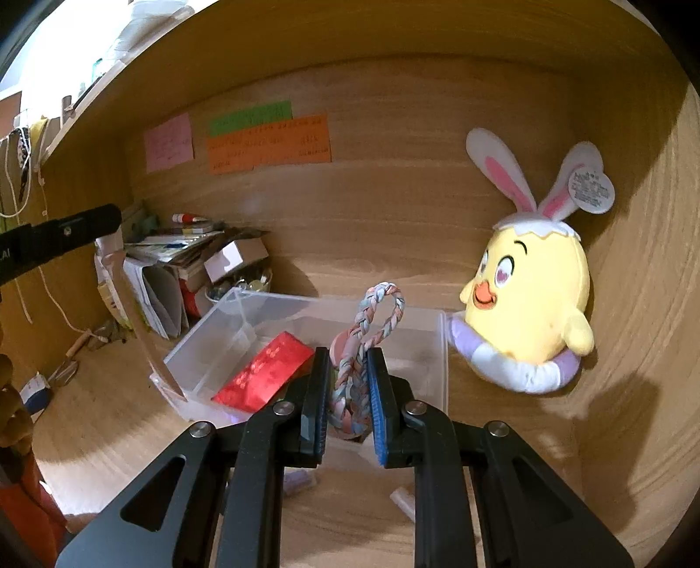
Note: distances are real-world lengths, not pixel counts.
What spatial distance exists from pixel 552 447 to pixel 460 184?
1.039 feet

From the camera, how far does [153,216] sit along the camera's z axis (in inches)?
17.25

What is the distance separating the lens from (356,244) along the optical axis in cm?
37.2

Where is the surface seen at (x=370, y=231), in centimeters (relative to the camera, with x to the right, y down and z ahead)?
(3.3, -7.9, 35.7)

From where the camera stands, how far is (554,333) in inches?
7.00

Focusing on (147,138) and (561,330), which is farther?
(147,138)

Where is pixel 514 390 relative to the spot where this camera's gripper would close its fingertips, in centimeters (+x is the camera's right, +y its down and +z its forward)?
(14.2, 4.9, 5.6)

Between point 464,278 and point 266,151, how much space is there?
0.329 metres

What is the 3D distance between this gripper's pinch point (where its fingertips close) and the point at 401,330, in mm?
173

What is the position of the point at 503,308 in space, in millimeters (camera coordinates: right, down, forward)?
(140, 16, 212)

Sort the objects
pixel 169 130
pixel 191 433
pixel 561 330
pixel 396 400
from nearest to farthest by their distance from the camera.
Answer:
pixel 191 433, pixel 396 400, pixel 561 330, pixel 169 130

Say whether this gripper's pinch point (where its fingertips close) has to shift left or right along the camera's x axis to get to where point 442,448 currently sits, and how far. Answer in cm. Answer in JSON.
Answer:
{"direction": "right", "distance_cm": 2.5}

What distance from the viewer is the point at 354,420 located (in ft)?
0.332

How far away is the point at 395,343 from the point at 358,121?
0.884 feet

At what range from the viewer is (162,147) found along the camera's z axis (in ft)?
1.175

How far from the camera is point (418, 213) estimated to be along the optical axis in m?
0.325

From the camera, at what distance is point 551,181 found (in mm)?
240

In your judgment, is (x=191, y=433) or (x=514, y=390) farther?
(x=514, y=390)

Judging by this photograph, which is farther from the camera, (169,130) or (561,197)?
(169,130)

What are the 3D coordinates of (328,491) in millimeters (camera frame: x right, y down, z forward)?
(-15, 173, 184)

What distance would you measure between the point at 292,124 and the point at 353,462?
377mm

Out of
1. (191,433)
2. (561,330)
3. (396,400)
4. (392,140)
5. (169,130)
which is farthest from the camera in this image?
(169,130)

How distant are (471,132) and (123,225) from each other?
57.2 centimetres

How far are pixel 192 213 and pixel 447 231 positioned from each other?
0.422 metres

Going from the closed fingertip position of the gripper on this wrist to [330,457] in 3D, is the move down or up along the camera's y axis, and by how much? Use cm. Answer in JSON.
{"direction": "down", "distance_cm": 9.2}

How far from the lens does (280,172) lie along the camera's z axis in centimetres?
34.3

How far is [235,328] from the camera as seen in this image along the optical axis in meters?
0.331
